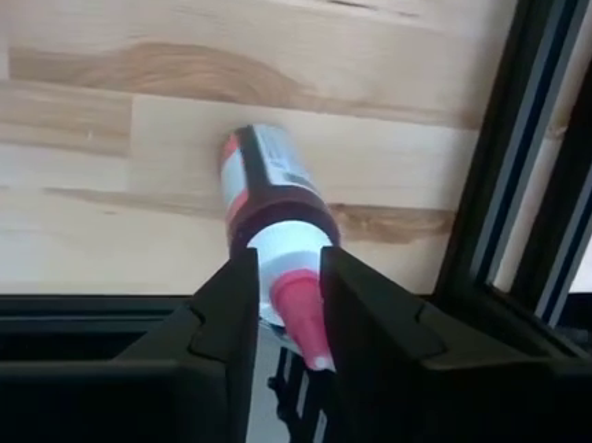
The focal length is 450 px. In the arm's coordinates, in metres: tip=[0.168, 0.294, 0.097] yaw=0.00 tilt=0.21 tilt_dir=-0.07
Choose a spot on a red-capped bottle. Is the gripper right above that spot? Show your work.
Red-capped bottle: pixel (265, 185)
Where the gripper would land: (287, 252)
Gap right in the picture ≈ 0.002 m
Gap up in the picture ≈ 0.007 m
Picture right, in the arm's axes = (cos(yaw), sin(yaw)) = (cos(0.00), sin(0.00)) = (1.000, 0.000)
Picture up, in the arm's axes = (-sin(yaw), cos(yaw)) = (0.000, 1.000)
Move = gap right * picture right + gap up * picture up = 0.002 * (1.000, 0.000) + 0.007 * (0.000, 1.000) = (0.002, 0.007) m
New position = tip + move = (0.168, 0.294) + (0.002, 0.007) = (0.170, 0.301) m
Length of the move = sqrt(0.002^2 + 0.007^2) = 0.007 m
Lined up (within 0.02 m)? 0.007 < 0.02, so yes
